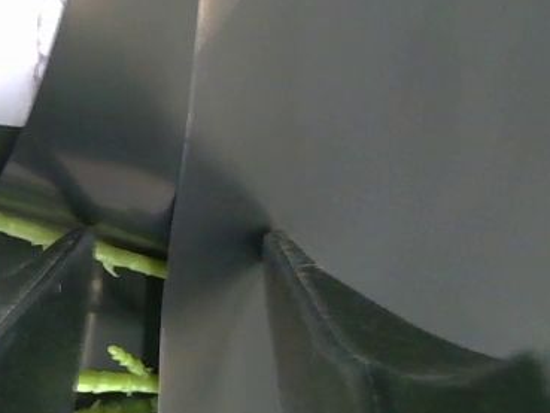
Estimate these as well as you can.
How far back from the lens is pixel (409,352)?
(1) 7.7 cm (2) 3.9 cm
(1)
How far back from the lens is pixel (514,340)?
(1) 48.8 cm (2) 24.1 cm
(2)
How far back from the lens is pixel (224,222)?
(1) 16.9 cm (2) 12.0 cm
(1)
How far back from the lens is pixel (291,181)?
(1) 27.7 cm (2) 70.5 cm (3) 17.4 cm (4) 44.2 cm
(3)
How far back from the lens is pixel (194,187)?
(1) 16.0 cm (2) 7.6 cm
(1)
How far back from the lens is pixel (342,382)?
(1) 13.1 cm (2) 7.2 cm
(2)
